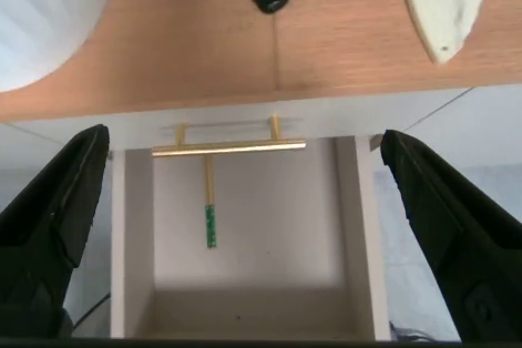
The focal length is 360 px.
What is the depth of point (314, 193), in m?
0.587
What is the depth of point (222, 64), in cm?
24.0
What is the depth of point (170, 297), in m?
0.595
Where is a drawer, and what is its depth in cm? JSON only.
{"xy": [287, 282], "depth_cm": 57.7}
